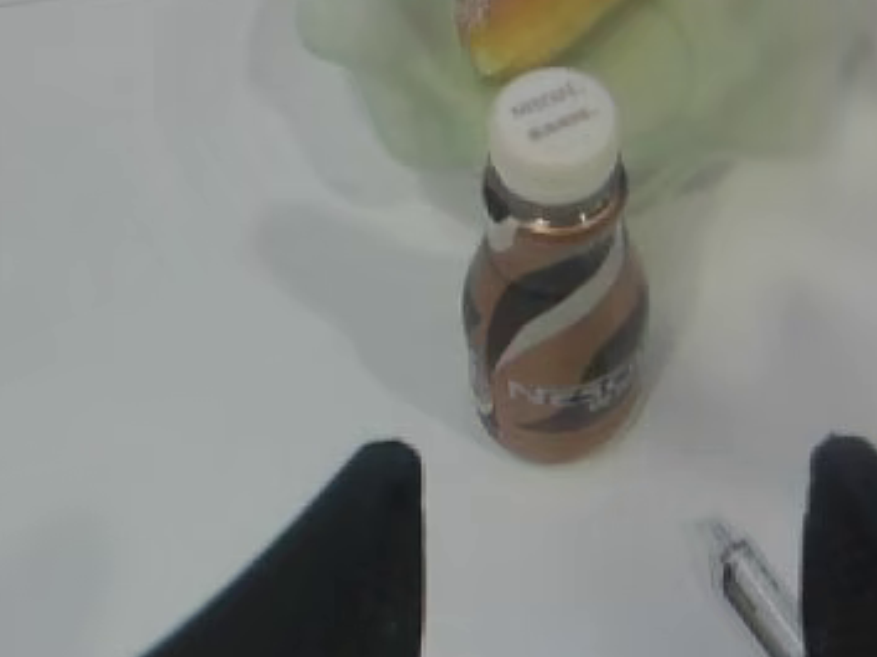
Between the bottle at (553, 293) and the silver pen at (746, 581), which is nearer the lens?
The bottle is nearer the lens.
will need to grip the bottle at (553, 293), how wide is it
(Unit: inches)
I'd estimate 1.9 in.
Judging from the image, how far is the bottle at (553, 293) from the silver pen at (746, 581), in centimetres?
Just about 12.8 cm.
